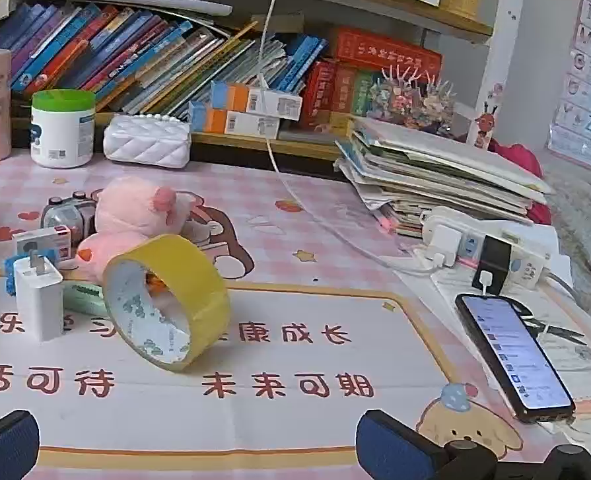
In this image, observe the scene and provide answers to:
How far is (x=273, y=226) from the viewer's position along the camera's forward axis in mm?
601

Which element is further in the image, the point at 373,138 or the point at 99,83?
the point at 99,83

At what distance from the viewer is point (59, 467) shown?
23.8cm

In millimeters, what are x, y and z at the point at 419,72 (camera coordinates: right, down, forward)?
(237, -308, 857)

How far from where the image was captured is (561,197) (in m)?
1.058

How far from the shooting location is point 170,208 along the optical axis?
0.440m

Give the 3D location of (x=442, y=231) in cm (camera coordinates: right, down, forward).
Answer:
(18.6, -1.4, 60.5)

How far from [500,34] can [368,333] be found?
2.069 feet

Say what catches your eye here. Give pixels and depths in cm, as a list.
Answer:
- phone [514,358]: 42.4 cm

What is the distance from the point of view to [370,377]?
15.23 inches

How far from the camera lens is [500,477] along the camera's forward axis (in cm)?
8.0

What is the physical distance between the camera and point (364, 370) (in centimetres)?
39.3

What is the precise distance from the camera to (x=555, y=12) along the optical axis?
1.085 metres

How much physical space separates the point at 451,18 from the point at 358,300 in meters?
0.563

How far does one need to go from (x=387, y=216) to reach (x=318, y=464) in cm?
44.3

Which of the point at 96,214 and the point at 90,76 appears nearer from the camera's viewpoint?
the point at 96,214

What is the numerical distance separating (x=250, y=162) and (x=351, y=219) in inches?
8.71
